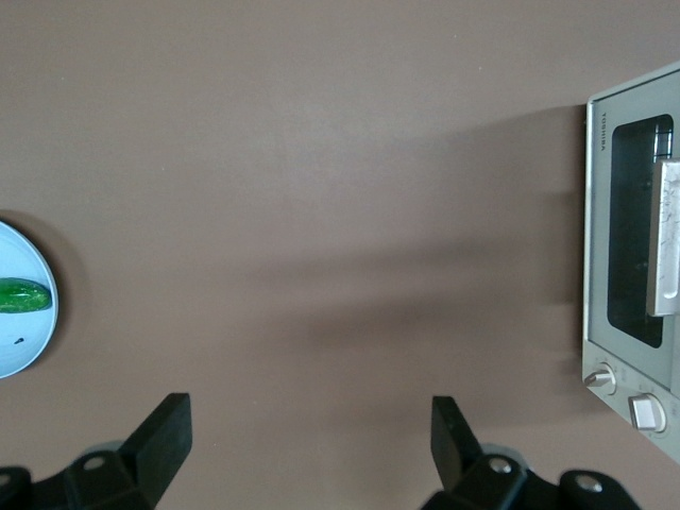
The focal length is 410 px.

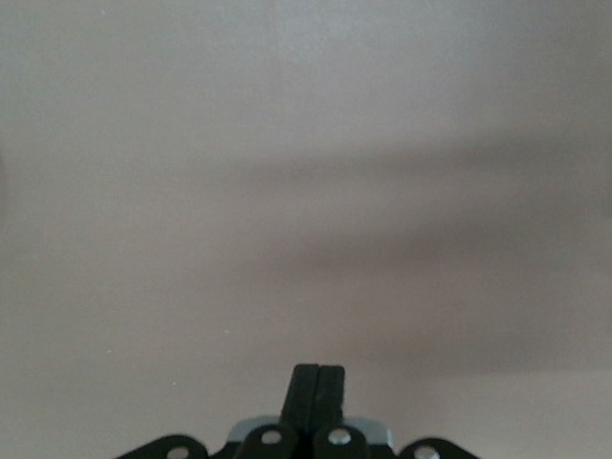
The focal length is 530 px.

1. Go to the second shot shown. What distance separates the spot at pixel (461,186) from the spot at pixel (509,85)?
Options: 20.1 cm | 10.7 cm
10.7 cm
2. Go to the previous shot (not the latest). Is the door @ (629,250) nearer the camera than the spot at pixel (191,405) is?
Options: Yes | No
Yes
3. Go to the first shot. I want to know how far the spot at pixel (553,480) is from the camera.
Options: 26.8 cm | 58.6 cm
58.6 cm
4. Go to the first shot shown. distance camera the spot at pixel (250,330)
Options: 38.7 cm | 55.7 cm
55.7 cm
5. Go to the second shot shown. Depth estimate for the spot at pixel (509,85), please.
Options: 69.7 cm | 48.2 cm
48.2 cm
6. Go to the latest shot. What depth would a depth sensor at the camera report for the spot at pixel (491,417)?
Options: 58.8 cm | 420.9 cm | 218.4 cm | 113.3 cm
58.8 cm
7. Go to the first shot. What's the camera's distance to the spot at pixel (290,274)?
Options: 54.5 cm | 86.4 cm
54.5 cm
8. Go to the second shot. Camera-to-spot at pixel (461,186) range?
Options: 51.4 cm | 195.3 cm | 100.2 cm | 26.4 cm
51.4 cm
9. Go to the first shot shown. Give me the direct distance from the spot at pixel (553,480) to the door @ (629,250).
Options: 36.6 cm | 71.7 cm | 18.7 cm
36.6 cm
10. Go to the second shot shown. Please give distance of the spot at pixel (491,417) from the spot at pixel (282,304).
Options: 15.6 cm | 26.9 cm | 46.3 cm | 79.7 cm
26.9 cm
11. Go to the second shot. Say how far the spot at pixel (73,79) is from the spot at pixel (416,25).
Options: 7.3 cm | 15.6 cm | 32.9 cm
32.9 cm
